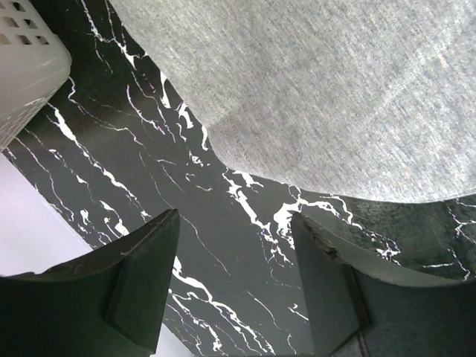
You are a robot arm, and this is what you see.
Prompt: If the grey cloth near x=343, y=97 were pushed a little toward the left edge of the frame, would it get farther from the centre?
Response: no

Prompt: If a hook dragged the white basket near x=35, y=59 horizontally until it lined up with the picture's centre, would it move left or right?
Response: right

